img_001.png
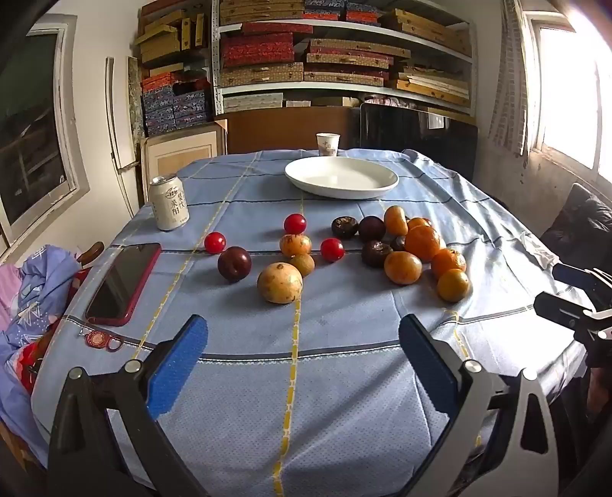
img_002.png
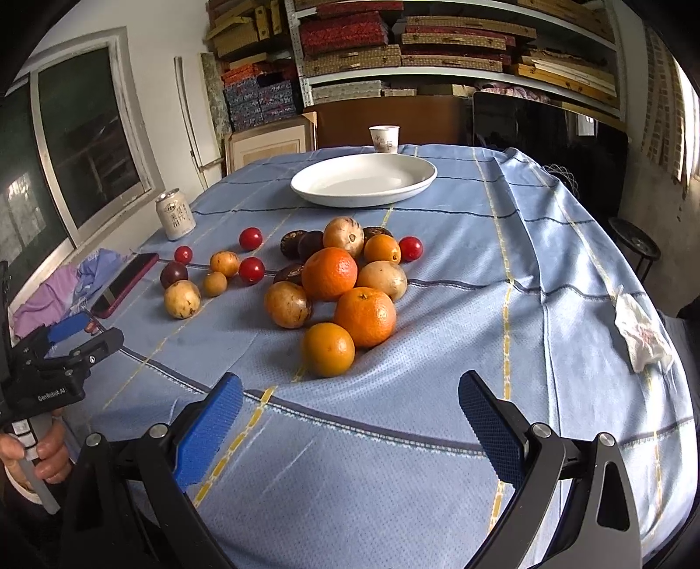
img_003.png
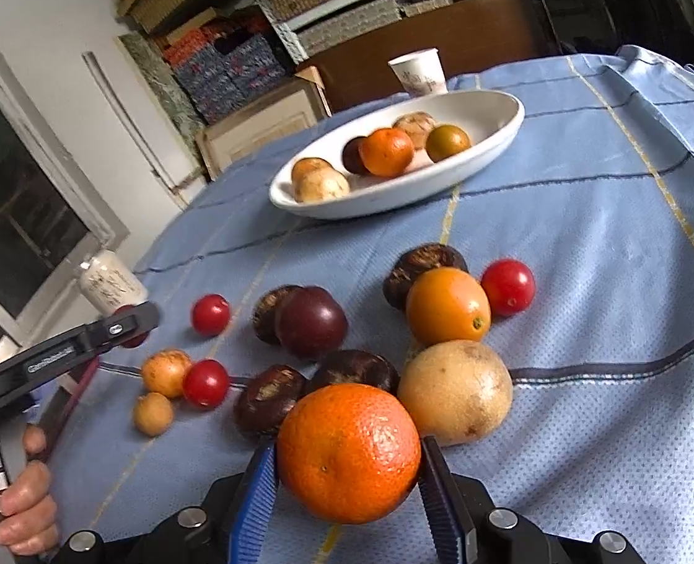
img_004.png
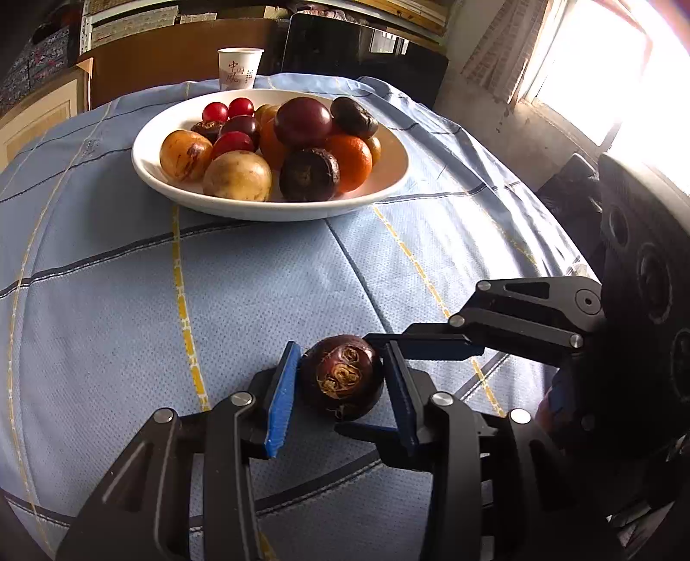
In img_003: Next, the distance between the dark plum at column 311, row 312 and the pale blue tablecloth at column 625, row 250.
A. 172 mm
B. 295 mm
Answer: A.
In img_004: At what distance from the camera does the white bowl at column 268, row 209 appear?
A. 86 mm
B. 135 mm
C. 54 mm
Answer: B.
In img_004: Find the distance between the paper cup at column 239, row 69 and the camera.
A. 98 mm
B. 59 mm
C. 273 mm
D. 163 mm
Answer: C.
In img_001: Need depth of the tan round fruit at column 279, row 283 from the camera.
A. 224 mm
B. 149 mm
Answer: A.
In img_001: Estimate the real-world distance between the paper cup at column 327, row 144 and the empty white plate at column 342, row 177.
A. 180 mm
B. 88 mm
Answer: A.
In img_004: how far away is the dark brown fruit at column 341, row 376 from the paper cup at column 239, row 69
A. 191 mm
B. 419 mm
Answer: B.
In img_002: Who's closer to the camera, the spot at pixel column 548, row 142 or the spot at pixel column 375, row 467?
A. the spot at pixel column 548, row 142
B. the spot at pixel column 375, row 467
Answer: B.
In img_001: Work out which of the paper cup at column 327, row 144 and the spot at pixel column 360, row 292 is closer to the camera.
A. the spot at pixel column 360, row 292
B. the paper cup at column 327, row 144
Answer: A.
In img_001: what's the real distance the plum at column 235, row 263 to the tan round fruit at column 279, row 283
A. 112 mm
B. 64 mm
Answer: B.
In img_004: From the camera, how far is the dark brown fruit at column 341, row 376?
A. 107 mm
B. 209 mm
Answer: A.
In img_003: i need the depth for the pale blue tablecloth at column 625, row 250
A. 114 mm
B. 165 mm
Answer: B.
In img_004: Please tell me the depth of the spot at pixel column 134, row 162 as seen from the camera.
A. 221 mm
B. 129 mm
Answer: B.
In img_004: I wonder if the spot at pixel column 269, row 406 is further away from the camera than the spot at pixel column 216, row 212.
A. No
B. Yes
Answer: A.
